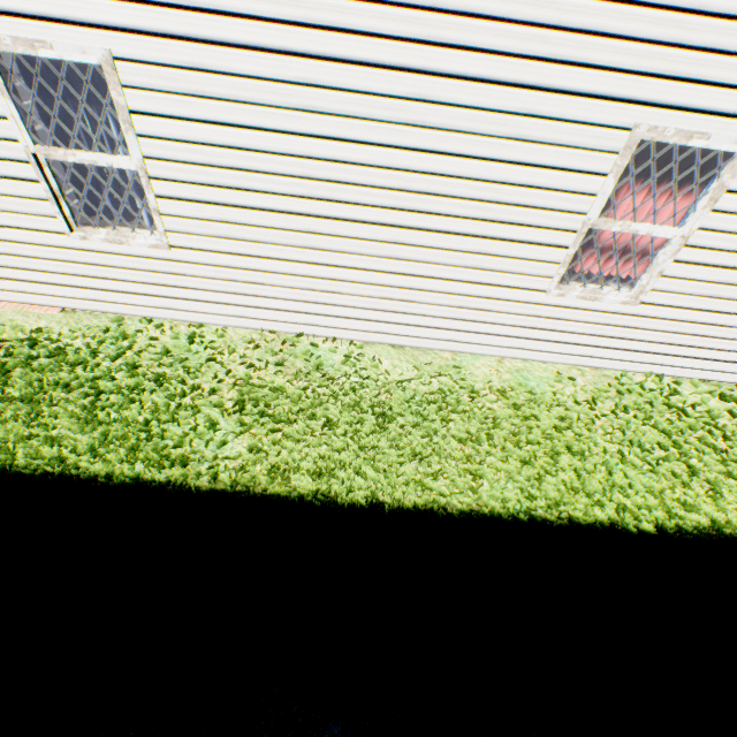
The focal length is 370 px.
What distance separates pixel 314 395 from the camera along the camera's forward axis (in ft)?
12.9

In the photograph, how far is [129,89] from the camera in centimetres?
287

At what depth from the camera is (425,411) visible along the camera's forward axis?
153 inches

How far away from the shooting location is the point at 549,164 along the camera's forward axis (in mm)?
3084

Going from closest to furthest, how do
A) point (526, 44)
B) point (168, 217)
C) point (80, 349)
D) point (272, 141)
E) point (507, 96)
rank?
1. point (526, 44)
2. point (507, 96)
3. point (272, 141)
4. point (168, 217)
5. point (80, 349)

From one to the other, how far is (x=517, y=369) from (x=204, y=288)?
3825mm

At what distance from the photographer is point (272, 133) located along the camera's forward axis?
303 cm

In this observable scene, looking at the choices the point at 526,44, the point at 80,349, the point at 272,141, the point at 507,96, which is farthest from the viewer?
the point at 80,349

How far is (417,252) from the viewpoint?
371 cm

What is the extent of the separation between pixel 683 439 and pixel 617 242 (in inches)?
88.2

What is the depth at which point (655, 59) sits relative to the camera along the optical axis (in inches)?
102

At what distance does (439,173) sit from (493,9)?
3.40 ft

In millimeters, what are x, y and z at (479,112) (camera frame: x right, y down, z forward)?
(861, -1985, 2855)

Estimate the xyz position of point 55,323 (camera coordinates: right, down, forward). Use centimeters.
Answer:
(-364, -53, 429)

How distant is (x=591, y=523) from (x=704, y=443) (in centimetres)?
192

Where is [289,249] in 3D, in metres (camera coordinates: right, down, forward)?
(-0.80, -1.22, 3.76)

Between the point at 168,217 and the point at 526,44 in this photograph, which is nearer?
the point at 526,44

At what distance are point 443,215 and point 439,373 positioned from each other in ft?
5.73

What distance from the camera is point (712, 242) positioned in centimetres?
348

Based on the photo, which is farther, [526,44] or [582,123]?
[582,123]

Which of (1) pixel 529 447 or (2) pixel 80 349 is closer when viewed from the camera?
(1) pixel 529 447

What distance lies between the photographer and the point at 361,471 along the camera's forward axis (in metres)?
3.20

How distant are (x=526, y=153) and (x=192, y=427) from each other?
12.2ft
